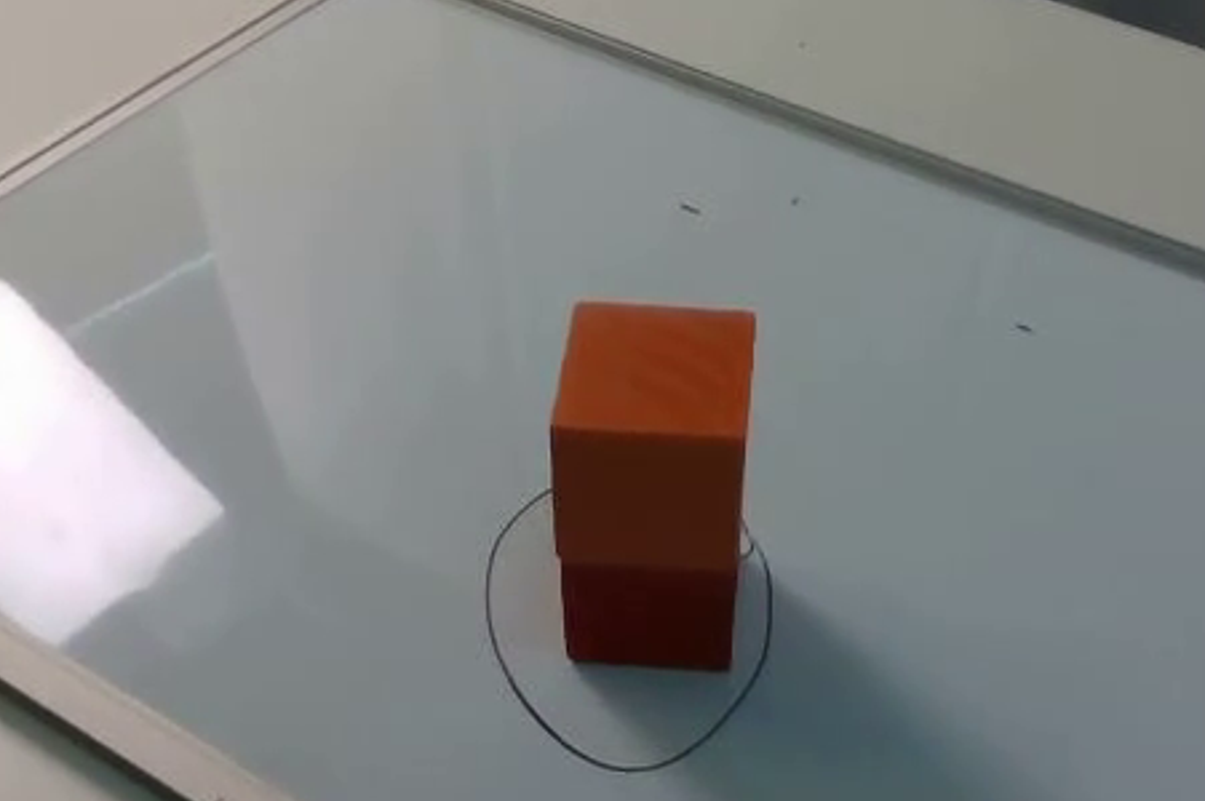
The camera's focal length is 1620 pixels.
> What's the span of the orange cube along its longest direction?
0.067 m
